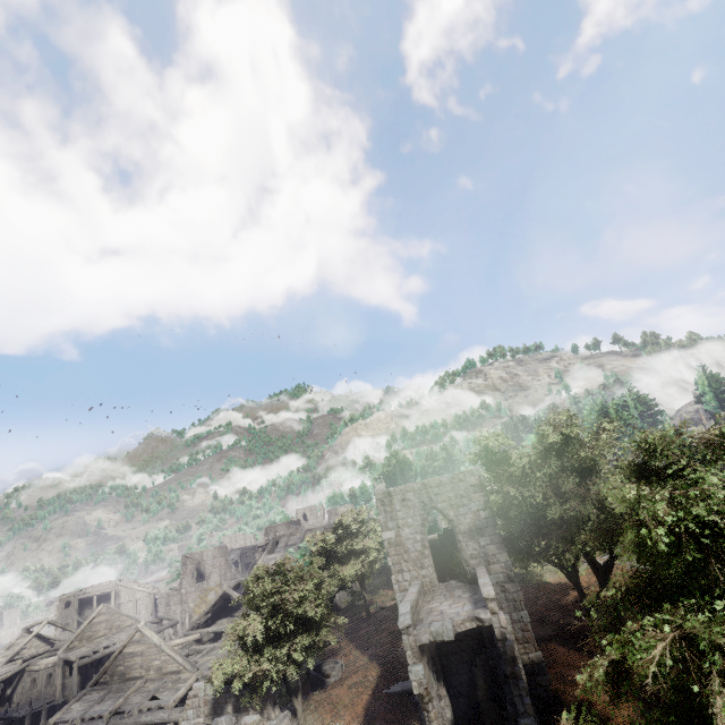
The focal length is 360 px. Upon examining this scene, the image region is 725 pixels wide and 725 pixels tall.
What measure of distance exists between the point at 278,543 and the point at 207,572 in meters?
15.6

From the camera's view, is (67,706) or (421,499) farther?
(67,706)

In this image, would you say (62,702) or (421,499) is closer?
(421,499)

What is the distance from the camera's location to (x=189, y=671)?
75.4 ft

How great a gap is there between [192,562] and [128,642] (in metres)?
33.4

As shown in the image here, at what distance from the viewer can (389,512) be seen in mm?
20078

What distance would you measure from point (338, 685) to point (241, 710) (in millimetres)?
5401

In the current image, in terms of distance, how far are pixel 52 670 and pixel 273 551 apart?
21.9m

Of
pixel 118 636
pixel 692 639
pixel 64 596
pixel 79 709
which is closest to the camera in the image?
pixel 692 639

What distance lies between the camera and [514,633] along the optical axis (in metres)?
17.1

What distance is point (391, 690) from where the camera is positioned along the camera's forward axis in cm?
1925

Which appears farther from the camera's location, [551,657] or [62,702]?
[62,702]

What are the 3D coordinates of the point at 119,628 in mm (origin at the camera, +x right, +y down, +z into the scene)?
(-26729, 29221, 39875)

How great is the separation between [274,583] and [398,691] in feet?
28.2

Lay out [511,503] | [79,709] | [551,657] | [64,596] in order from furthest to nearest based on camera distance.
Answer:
[64,596], [79,709], [551,657], [511,503]

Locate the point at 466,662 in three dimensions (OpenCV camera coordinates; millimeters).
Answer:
(4910, 14194, 17172)

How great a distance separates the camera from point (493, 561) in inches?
717

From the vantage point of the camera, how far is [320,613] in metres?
17.8

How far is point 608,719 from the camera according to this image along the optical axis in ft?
47.2

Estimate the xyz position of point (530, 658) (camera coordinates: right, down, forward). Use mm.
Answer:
(7708, 13573, 16609)

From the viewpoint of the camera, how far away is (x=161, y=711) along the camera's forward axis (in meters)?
20.7

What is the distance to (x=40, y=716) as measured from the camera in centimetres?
3297

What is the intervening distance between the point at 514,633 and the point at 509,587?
1.92 metres
